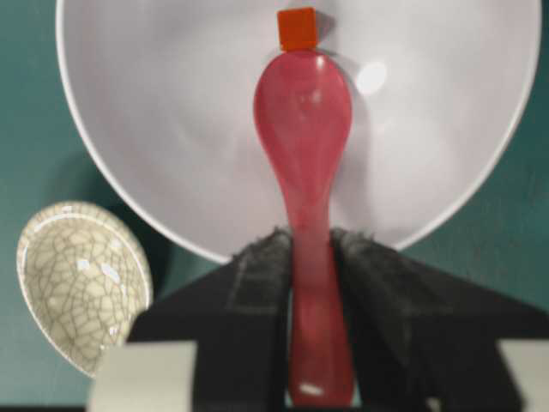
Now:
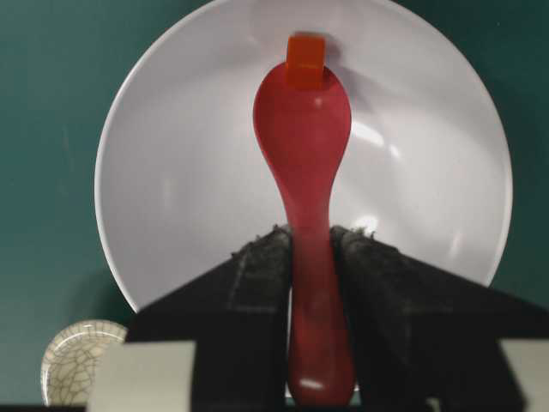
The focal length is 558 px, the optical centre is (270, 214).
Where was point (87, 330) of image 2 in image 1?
[64, 212]
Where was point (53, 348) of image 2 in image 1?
[28, 232]
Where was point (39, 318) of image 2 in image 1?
[15, 204]
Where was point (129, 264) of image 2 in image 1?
[101, 127]
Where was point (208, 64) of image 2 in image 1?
out of view
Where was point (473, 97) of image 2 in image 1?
out of view
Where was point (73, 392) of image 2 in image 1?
[53, 283]
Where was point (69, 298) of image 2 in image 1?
[47, 183]
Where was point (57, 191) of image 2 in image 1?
[27, 62]
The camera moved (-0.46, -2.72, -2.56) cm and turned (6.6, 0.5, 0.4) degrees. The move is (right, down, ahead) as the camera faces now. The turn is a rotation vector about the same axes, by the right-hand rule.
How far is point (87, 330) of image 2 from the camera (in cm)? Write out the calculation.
Match in image 1: (64, 212)
Lens distortion: small
With the camera's turn undone = (64, 212) rotated by (-6.6, -0.5, -0.4) degrees = (57, 278)
Shift in y = 278 − 330 = -52 px
Pixels from centre = 278 − 214 = 64 px
Depth = (focal length × move down − pixels from centre × move ahead) ÷ shift = (558 × (-2.72) − 64 × (-2.56)) ÷ (-52) = (-1517.76 − (-163.84)) ÷ (-52) = -1353.92 ÷ (-52) = 26.0 cm
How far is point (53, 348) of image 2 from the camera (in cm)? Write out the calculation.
Match in image 1: (28, 232)
Lens distortion: small
With the camera's turn undone = (28, 232) rotated by (-6.6, -0.5, -0.4) degrees = (20, 299)
Shift in y = 299 − 348 = -49 px
Pixels from centre = 299 − 214 = 85 px
Depth = (focal length × move down − pixels from centre × move ahead) ÷ shift = (558 × (-2.72) − 85 × (-2.56)) ÷ (-49) = (-1517.76 − (-217.6)) ÷ (-49) = -1300.16 ÷ (-49) = 26.5 cm
